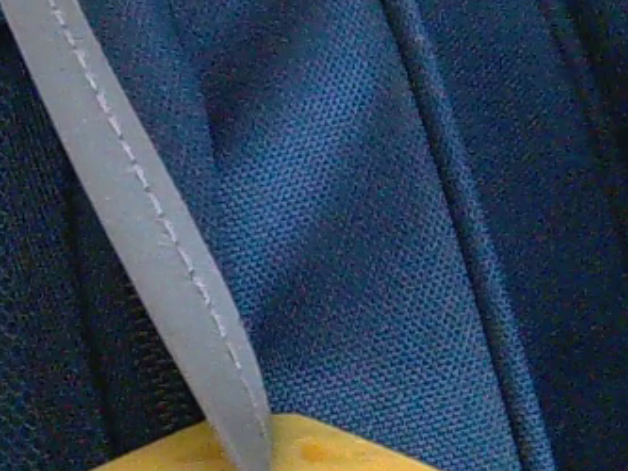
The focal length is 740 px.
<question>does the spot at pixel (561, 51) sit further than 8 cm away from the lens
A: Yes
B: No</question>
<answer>A</answer>
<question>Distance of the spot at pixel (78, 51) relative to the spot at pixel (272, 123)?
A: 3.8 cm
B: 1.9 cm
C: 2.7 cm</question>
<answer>A</answer>
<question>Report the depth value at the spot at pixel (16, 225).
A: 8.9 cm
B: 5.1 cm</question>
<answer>A</answer>
